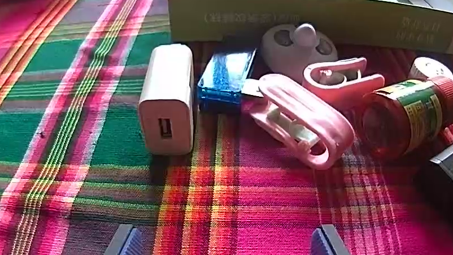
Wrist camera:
<question>At which pixel can you see a white charger, and how far away, in centimeters?</question>
<answer>(167, 107), 13.3 centimeters</answer>
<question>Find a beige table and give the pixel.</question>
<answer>Not in view</answer>
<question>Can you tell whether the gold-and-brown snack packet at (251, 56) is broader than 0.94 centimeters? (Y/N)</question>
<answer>No gold-and-brown snack packet in view</answer>
<question>At which pixel can you see a red bottle, and how far away, in centimeters?</question>
<answer>(410, 115), 13.0 centimeters</answer>
<question>Locate the round white gadget and estimate the distance from the camera (centimeters).</question>
<answer>(296, 43), 18.2 centimeters</answer>
